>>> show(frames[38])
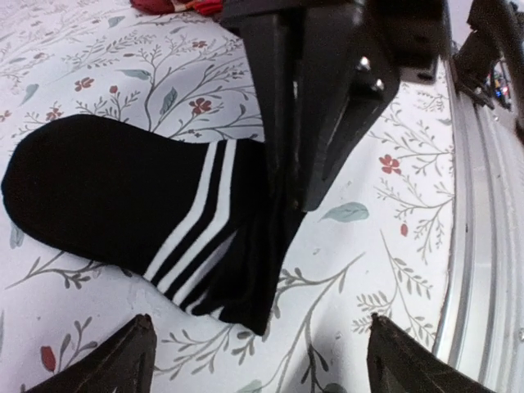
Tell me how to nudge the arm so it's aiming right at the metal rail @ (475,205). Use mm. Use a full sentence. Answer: To aim the arm at the metal rail @ (475,205), jog it 165 mm to the right and 5 mm up.
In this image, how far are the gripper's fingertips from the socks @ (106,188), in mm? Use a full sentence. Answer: The gap from the gripper tips to the socks @ (106,188) is around 96 mm.
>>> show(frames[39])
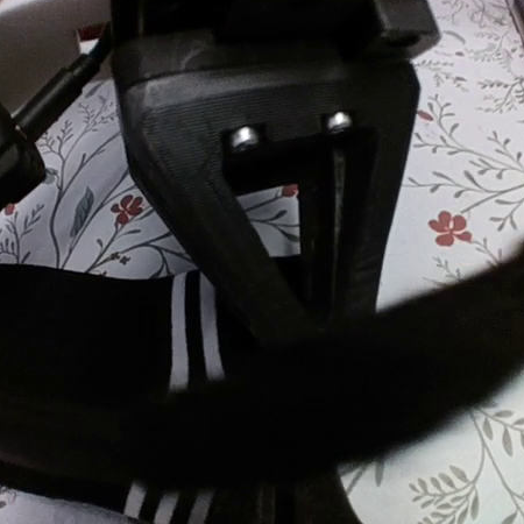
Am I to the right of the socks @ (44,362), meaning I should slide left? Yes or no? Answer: Yes.
